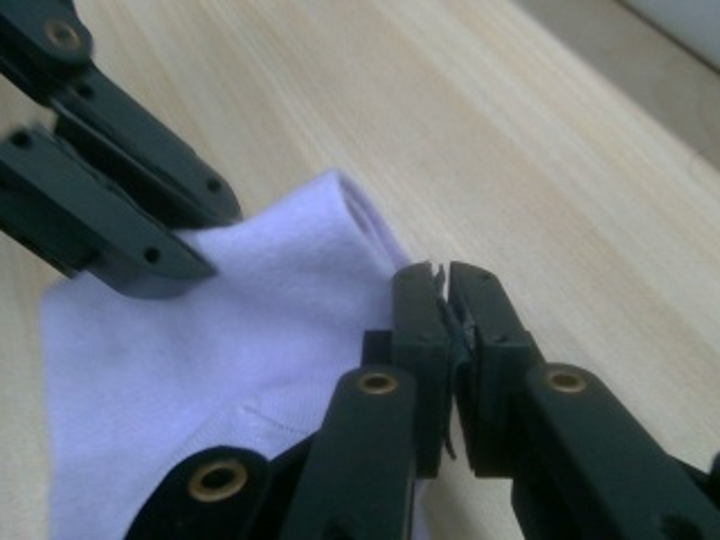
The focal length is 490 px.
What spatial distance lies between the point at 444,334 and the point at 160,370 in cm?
6.8

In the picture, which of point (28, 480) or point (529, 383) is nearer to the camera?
point (529, 383)

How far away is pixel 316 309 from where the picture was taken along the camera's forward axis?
0.101m

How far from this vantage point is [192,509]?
5.1 cm

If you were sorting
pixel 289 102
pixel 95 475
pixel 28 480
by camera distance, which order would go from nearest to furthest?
pixel 95 475
pixel 28 480
pixel 289 102

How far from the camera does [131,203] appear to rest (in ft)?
0.303

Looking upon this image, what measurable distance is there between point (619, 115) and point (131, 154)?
0.469ft

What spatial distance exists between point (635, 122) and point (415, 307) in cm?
11.9

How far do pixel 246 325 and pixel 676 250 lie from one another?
0.383ft

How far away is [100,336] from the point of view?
0.441ft

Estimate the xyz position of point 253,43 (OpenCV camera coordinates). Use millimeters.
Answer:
(-40, -85, 186)

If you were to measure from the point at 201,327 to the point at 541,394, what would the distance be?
7.5 cm

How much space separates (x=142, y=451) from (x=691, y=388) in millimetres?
127

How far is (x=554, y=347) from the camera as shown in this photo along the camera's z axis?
12.4 centimetres

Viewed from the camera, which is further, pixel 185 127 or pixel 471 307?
pixel 185 127

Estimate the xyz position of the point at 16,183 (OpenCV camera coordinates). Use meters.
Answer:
(-0.056, -0.014, 0.084)

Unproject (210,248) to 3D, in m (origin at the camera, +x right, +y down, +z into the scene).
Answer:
(-0.032, -0.005, 0.107)

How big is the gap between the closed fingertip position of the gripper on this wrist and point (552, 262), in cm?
4.4

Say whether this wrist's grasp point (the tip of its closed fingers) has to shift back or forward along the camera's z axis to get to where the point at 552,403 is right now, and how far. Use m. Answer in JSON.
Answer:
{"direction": "back", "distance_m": 0.051}

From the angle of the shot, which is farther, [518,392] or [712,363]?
[712,363]

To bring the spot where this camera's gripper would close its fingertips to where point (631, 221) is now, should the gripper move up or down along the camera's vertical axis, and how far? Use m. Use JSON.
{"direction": "up", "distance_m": 0.021}

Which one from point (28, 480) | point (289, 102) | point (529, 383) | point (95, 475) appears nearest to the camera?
point (529, 383)

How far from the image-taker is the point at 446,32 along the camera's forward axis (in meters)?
0.178

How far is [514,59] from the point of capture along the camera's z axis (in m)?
0.169

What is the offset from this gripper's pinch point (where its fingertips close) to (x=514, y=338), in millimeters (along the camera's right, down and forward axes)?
(6, 4, -41)

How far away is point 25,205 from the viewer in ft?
0.288

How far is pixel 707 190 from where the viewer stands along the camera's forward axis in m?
0.138
